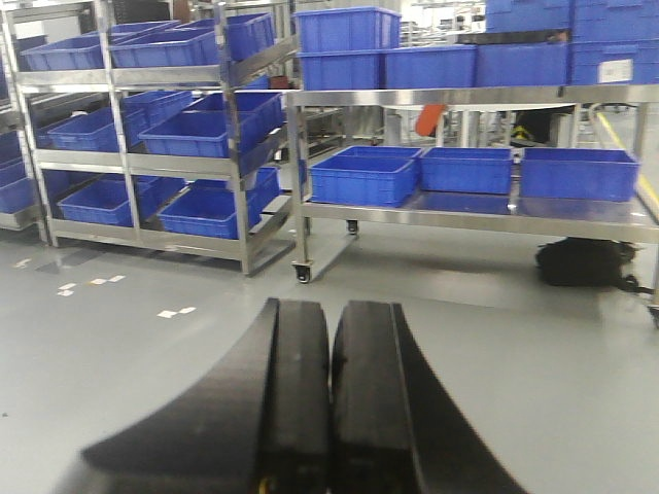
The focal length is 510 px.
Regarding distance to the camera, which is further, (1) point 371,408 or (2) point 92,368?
(2) point 92,368

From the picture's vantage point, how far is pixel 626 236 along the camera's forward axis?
72.00 inches

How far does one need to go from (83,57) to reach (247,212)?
42.20 inches

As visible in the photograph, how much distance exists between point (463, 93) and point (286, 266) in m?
1.133

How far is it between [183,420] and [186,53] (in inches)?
91.98

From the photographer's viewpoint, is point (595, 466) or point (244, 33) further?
point (244, 33)

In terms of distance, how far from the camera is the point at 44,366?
5.775 ft

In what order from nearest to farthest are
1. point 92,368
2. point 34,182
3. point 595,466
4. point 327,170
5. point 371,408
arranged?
point 371,408
point 595,466
point 92,368
point 327,170
point 34,182

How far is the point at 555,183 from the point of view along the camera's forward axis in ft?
7.047

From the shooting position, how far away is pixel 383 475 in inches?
2.75

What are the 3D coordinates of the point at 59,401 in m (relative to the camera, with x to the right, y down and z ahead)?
(-0.803, 0.544, 1.579)

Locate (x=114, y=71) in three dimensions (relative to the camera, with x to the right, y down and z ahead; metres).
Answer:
(-0.943, -0.706, 2.356)

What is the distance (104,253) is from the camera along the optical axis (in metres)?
2.720

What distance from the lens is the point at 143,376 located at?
168.3 cm

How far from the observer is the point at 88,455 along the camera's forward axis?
2.54 inches

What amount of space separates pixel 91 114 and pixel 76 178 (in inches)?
16.42

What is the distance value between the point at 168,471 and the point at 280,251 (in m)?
2.581

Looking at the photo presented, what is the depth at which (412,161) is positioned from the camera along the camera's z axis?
7.430 ft

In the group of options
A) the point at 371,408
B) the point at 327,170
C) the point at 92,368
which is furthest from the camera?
the point at 327,170

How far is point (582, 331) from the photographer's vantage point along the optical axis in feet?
5.987

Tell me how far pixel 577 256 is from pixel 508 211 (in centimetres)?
39.0

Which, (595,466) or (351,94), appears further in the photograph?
(351,94)

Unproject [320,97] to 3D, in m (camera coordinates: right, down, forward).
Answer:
(0.002, -0.514, 2.049)
